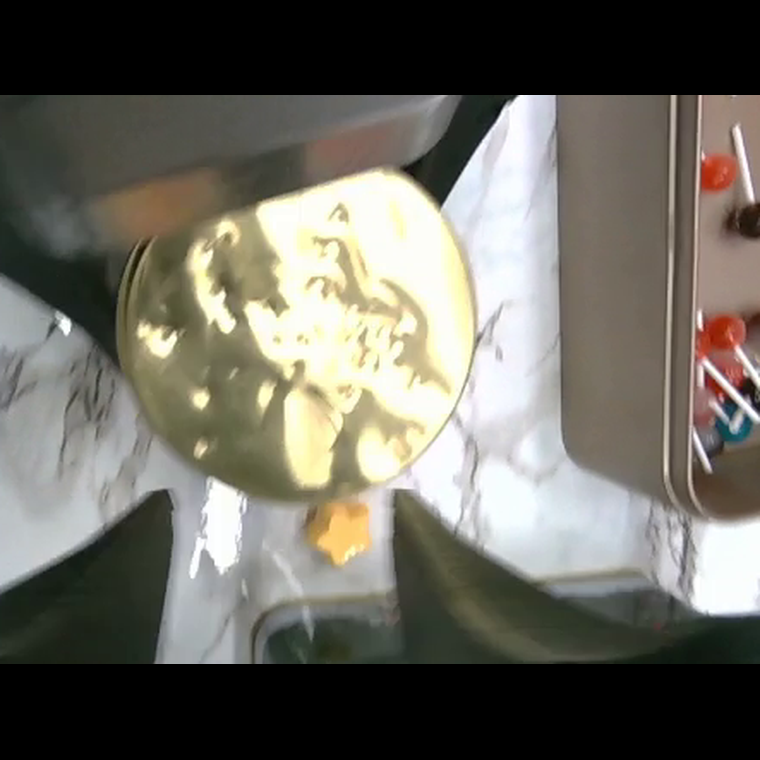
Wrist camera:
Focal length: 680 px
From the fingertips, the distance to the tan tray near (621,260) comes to 138 millimeters.
